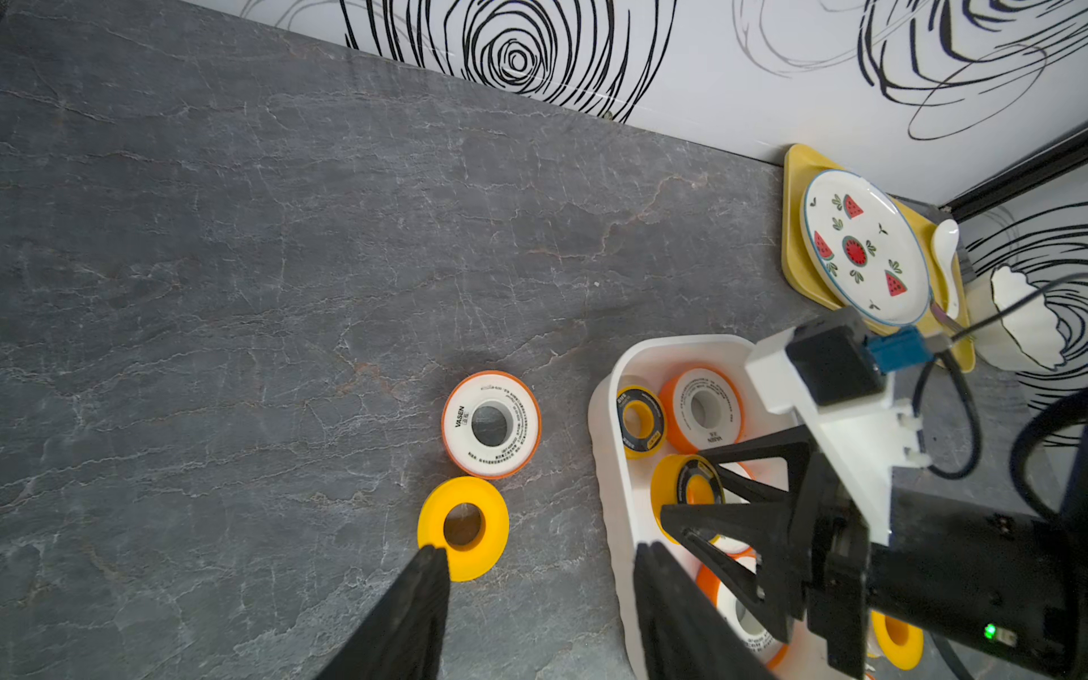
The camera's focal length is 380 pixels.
The distance of the yellow spool seen at 474,558 from the orange-and-white spool seen at 493,388 is about 104 mm.
To grasp the orange-and-white spool seen at 493,388, the gripper must open about 70 mm.
Between the orange-and-white spool seen at 493,388 and the yellow spool seen at 474,558, the lens is nearest to the yellow spool.
